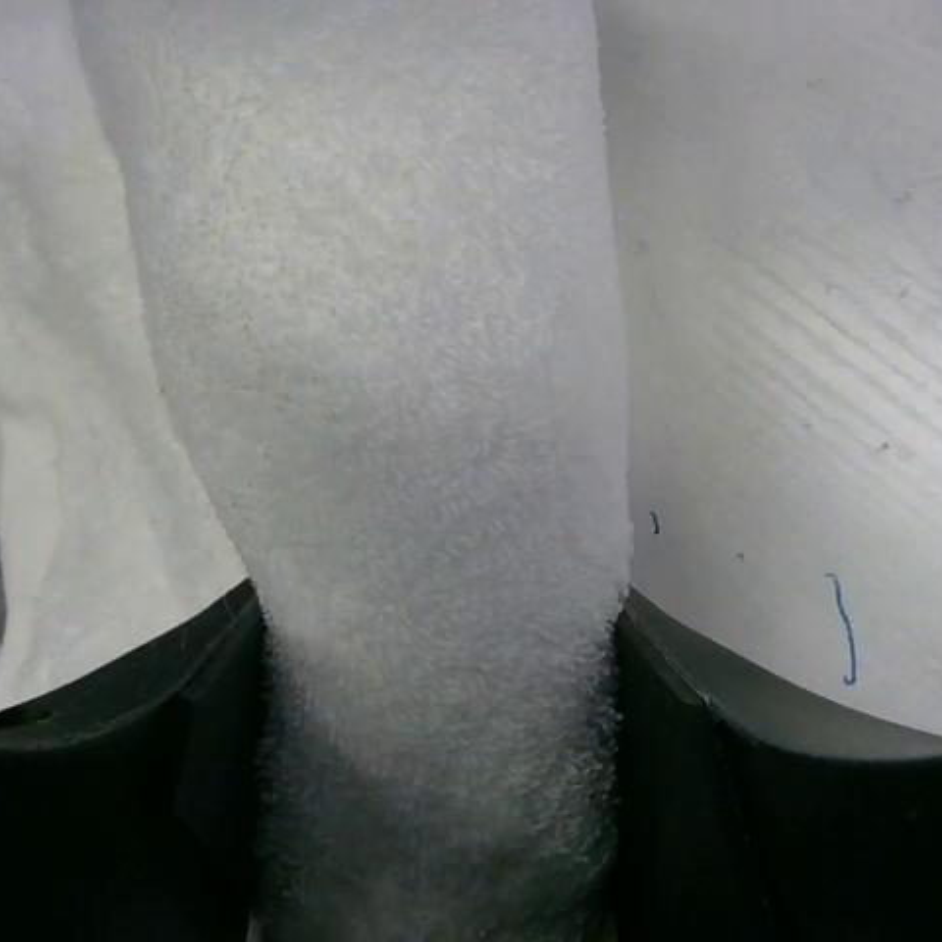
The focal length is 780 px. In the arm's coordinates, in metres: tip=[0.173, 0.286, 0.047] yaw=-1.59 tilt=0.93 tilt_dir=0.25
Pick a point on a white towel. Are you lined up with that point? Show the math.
White towel: pixel (366, 181)
Where the gripper would land, going straight down: (438, 576)
Offset right in the picture ≈ 0.008 m, after correcting for the viewing angle (in raw pixels, the point is left of the landing spot)
Offset up in the picture ≈ 0.057 m
Picture right, in the arm's axes = (cos(yaw), sin(yaw)) = (cos(-1.59), sin(-1.59)) = (-0.019, -1.000)
Picture up, in the arm's axes = (-sin(yaw), cos(yaw)) = (1.000, -0.019)
Move = offset right × picture right + offset up × picture up = 0.008 × (-0.019, -1.000) + 0.057 × (1.000, -0.019) = (0.057, -0.009) m
New position = tip + move = (0.173, 0.286) + (0.057, -0.009) = (0.230, 0.277) m
Length of the move = √(0.057² + (-0.009)²) = 0.058 m
Lined up (within 0.02 m)? 0.058 ≥ 0.02, so no
